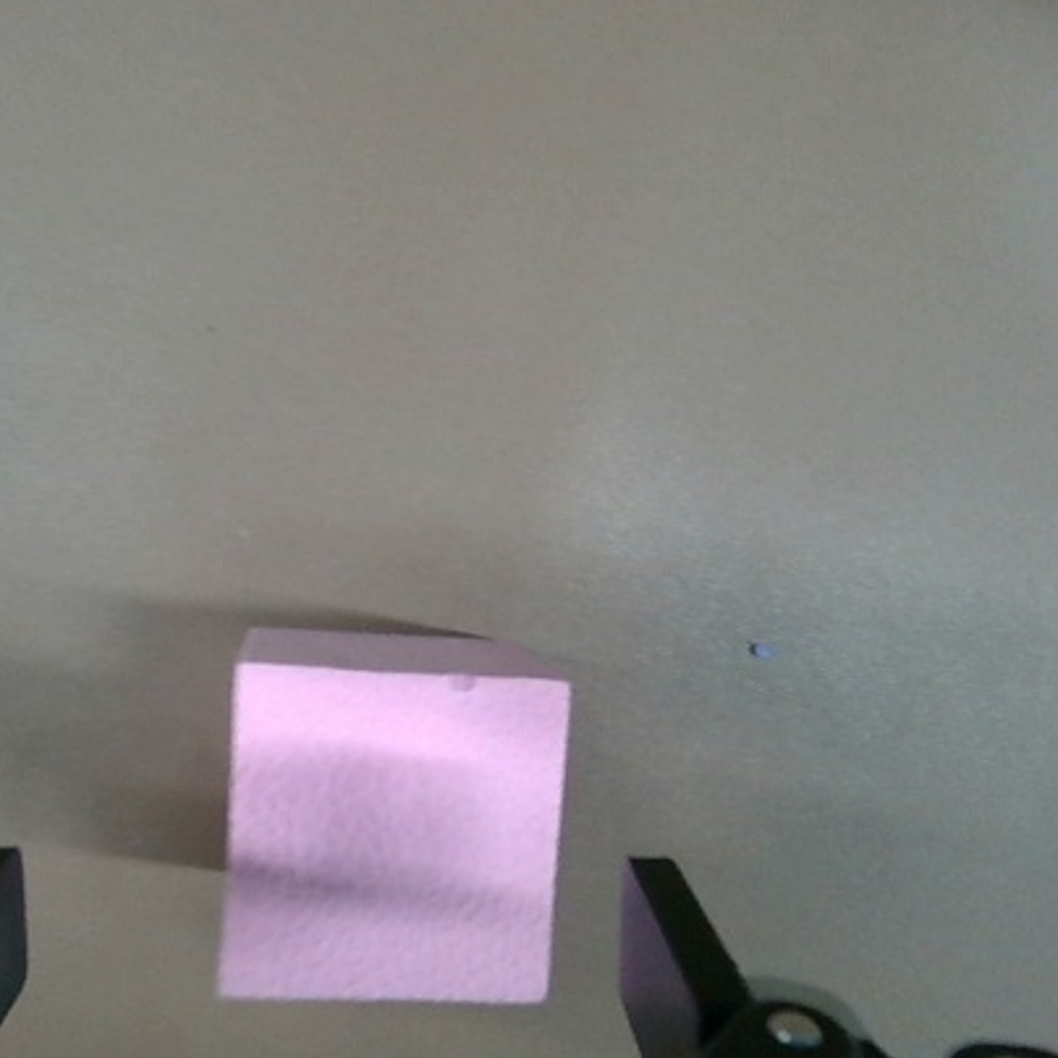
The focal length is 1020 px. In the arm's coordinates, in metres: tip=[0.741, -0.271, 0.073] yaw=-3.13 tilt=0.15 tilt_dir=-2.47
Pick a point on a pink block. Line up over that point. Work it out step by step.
Pink block: pixel (399, 760)
Going straight down, the gripper lands at: (321, 885)
Gap right in the picture: about 0.014 m
Gap up in the picture: about 0.022 m
Picture right, in the arm's axes = (cos(yaw), sin(yaw)) = (cos(-3.13), sin(-3.13)) = (-1.000, -0.012)
Picture up, in the arm's axes = (-sin(yaw), cos(yaw)) = (0.012, -1.000)
Move = gap right * picture right + gap up * picture up = 0.014 * (-1.000, -0.012) + 0.022 * (0.012, -1.000) = (-0.014, -0.022) m
New position = tip + move = (0.741, -0.271) + (-0.014, -0.022) = (0.727, -0.293) m
Distance to move = sqrt((-0.014)^2 + (-0.022)^2) = 0.026 m
Lined up to begin with (within 0.02 m)? 0.026 >= 0.02, so no
